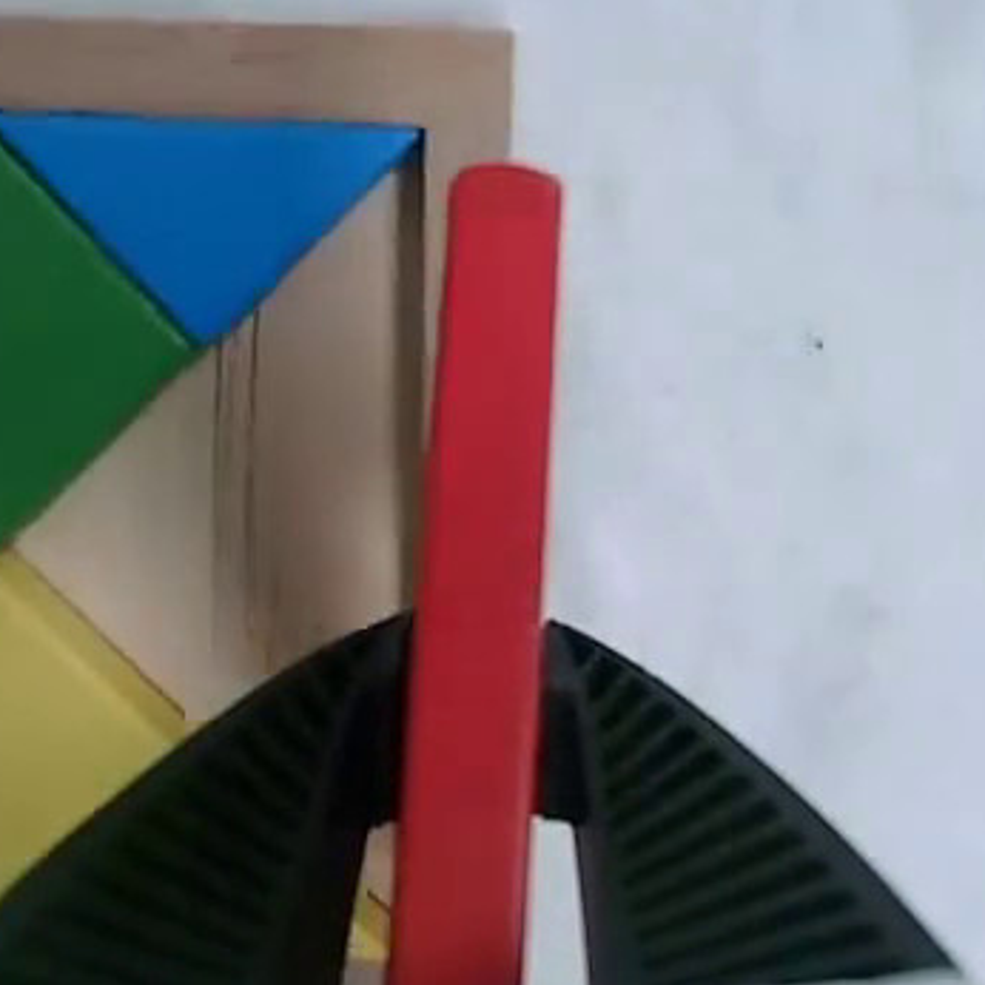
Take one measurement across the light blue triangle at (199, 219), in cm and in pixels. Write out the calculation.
True size ~ 2.3 cm
Opposite edges: (196, 340), (203, 121)
Size in pixels = sqrt((203 - 196)**2 + (340 - 121)**2) = 219 px
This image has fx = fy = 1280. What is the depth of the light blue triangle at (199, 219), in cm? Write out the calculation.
Depth = focal length * true size / size in pixels = 1280 * 2.3 / 219 = 13.4 cm
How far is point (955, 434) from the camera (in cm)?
14.8
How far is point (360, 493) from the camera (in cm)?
15.2
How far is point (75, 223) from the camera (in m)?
0.14
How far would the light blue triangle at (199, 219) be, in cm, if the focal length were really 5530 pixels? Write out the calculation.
Depth = focal length * true size / size in pixels = 5530 * 2.3 / 219 = 58.1 cm
